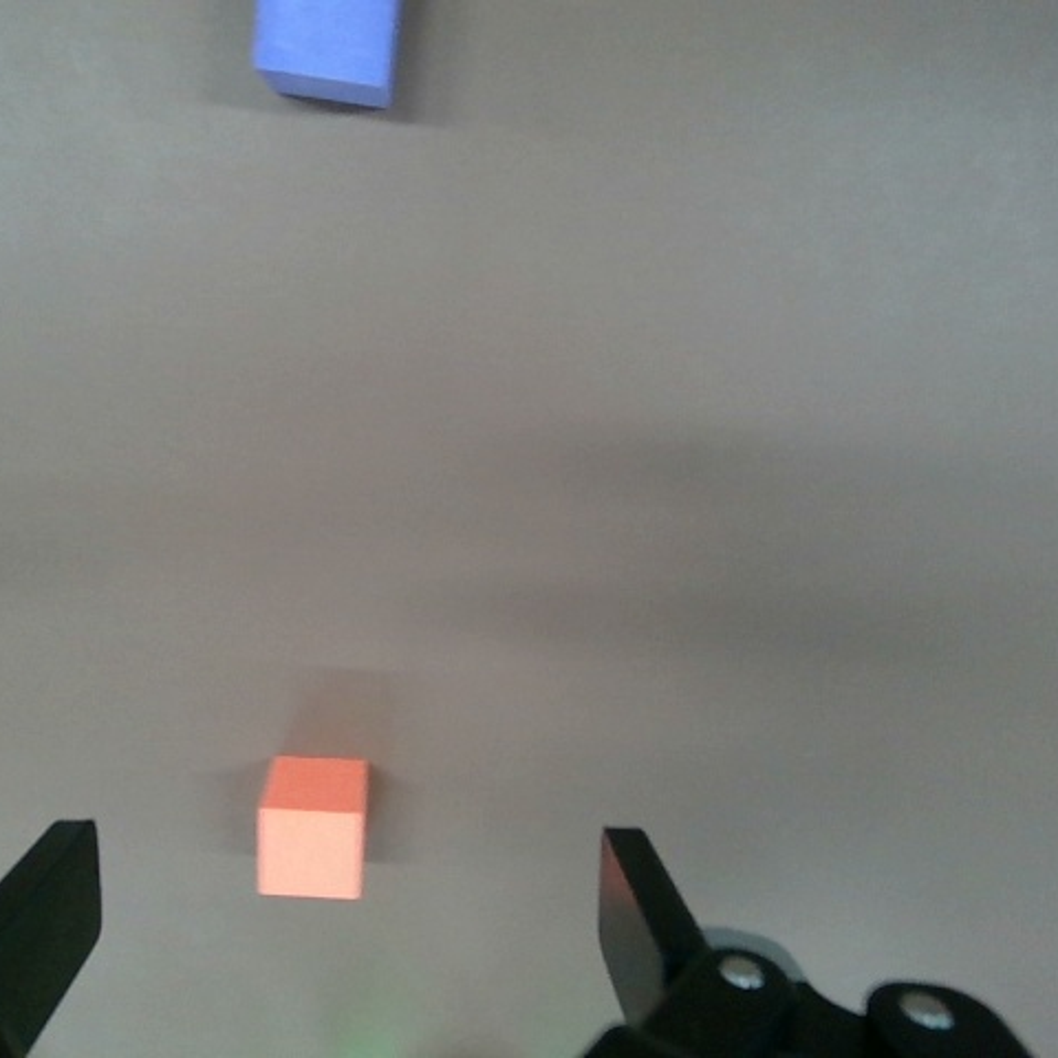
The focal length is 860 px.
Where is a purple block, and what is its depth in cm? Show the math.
Location: (331, 51)
Opposite edges: (252, 55), (395, 55)
Apparent size = 395 − 252 = 143 px
Physical size ≈ 6.5 cm
Distance = focal length × physical size / apparent size = 860 × 6.5 / 143 = 39.1 cm
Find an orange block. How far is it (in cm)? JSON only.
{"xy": [314, 827], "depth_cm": 51.0}
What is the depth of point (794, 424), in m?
0.492
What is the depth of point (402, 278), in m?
0.467
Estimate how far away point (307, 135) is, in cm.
44.5
